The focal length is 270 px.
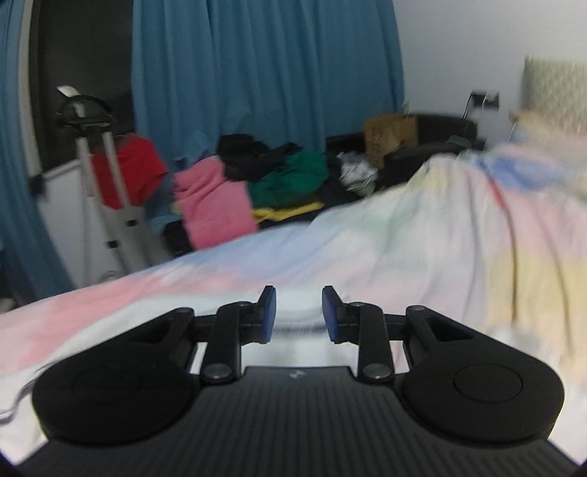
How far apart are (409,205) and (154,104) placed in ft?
4.216

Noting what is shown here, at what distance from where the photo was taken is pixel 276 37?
1245 millimetres

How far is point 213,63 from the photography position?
1174 mm

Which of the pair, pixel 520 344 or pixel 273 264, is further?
pixel 273 264

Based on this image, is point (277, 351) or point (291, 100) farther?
point (291, 100)

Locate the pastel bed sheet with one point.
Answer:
[404, 239]

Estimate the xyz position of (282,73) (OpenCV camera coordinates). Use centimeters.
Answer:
(-9.0, -90.4, 134.2)

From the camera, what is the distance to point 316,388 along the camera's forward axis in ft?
0.172

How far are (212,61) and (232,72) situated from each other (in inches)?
5.37

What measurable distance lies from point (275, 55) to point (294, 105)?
327 millimetres

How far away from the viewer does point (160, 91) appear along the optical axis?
3.642 ft

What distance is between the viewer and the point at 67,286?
3.818 ft

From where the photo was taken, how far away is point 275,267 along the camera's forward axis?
33.6cm

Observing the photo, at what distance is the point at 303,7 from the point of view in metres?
1.198

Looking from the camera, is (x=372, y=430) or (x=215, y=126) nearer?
(x=372, y=430)

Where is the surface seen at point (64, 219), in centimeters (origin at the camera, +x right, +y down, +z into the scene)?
(-131.2, -8.7, 110.9)

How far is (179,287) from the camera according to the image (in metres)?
0.311

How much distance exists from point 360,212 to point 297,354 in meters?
0.264
